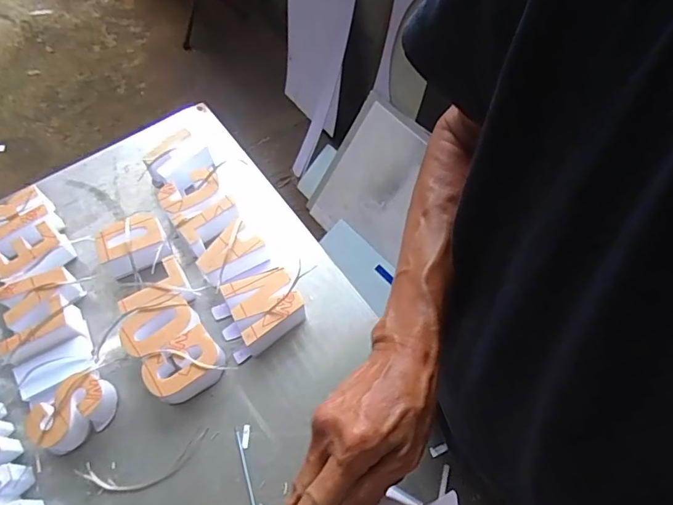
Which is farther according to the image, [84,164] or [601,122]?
[84,164]

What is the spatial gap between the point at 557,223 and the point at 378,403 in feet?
0.50

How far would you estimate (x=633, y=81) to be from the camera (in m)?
0.21

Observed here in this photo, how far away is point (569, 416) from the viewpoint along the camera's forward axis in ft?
0.99

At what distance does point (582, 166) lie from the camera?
244mm

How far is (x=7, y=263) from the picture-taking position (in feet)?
2.02

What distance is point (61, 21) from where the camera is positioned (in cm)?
203.2

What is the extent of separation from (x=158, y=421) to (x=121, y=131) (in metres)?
1.58

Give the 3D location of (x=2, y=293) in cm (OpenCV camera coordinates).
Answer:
(-41.4, 5.1, 59.1)

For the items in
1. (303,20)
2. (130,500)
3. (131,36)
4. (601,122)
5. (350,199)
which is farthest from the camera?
(131,36)

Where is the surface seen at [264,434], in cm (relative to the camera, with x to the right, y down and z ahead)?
(-8.3, 21.0, 54.9)

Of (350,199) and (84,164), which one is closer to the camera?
(84,164)

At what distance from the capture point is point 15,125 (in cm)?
177.8

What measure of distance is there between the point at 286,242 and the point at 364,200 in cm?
82.6

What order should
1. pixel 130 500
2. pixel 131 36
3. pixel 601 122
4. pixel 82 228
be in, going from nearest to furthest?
pixel 601 122, pixel 130 500, pixel 82 228, pixel 131 36

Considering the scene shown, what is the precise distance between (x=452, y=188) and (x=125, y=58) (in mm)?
1942

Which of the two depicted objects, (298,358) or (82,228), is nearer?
(298,358)

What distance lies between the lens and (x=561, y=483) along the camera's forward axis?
325mm

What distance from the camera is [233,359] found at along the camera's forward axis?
0.59 m

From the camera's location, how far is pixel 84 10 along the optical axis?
209.0cm

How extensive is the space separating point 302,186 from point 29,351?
3.762ft

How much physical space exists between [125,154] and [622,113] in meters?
0.71

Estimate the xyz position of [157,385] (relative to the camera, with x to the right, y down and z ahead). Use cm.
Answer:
(-19.9, 14.8, 53.0)
